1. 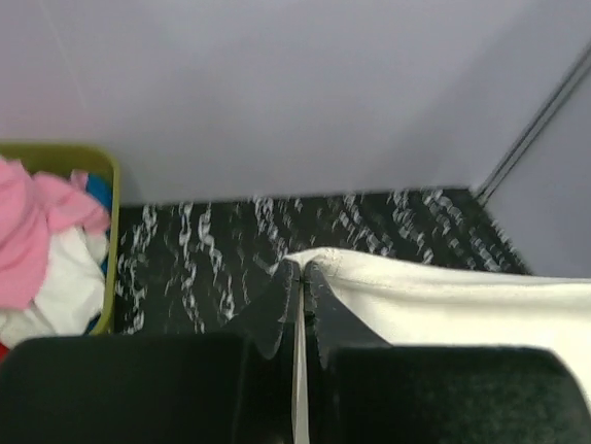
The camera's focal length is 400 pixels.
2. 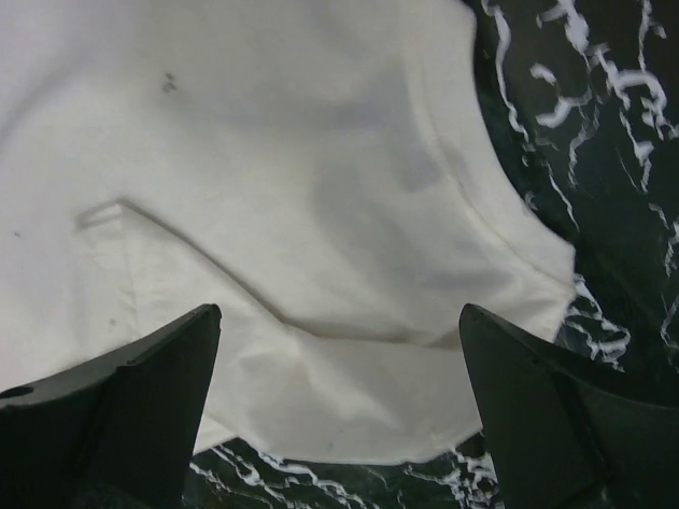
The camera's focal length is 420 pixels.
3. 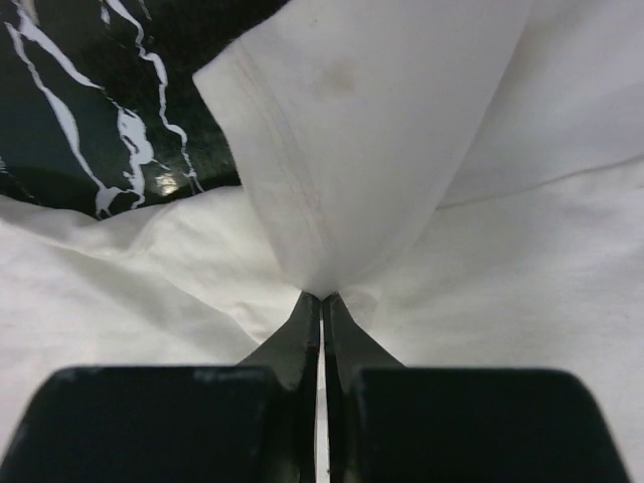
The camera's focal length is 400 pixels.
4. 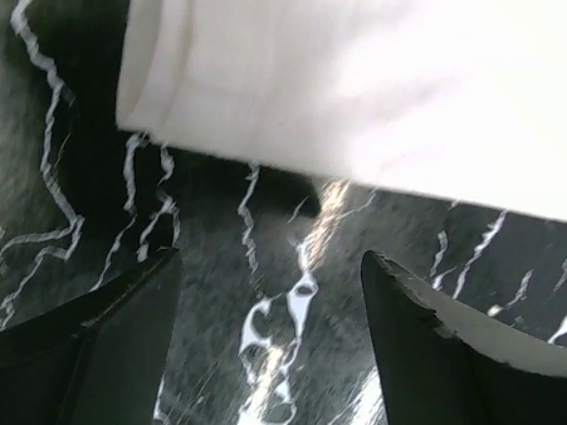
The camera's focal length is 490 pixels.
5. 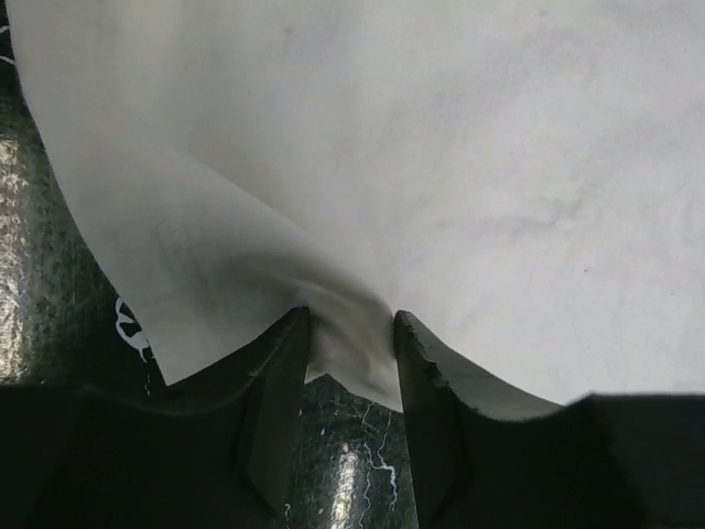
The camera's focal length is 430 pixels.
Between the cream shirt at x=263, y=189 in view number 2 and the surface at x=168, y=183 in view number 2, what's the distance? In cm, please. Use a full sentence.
A straight line from the cream shirt at x=263, y=189 in view number 2 to the surface at x=168, y=183 in view number 2 would be 5.0 cm long.
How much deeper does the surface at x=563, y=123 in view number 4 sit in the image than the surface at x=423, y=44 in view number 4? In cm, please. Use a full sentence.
Measured from the camera, the surface at x=563, y=123 in view number 4 sits behind the surface at x=423, y=44 in view number 4 by 3.4 cm.
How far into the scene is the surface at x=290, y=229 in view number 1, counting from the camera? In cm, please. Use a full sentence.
The estimated depth of the surface at x=290, y=229 in view number 1 from the camera is 86.0 cm.
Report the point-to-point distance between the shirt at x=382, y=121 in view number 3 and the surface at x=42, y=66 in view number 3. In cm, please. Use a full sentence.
distance from the shirt at x=382, y=121 in view number 3 to the surface at x=42, y=66 in view number 3 is roughly 12.2 cm
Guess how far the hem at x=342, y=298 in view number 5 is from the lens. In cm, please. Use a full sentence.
The picture puts the hem at x=342, y=298 in view number 5 at a depth of 15.3 cm.
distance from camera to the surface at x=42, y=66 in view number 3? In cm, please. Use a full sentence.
The depth of the surface at x=42, y=66 in view number 3 is 13.9 cm.
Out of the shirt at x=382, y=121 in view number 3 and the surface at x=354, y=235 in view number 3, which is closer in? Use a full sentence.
Weighing the shirt at x=382, y=121 in view number 3 against the surface at x=354, y=235 in view number 3 for camera distance, the nearer is the shirt at x=382, y=121 in view number 3.
